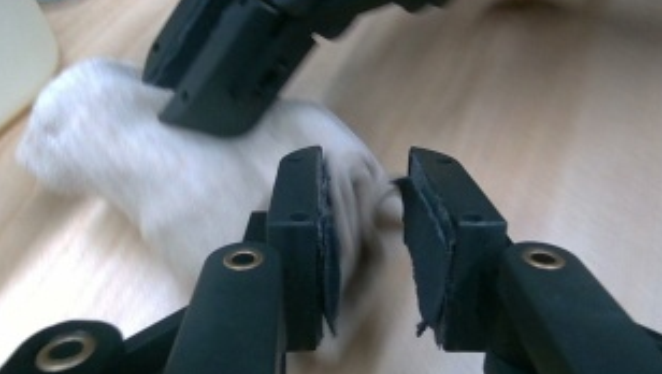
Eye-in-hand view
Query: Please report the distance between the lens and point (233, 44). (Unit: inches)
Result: 4.3
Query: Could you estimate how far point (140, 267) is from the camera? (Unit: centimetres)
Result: 12.9
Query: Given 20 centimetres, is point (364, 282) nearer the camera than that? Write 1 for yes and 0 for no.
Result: 1
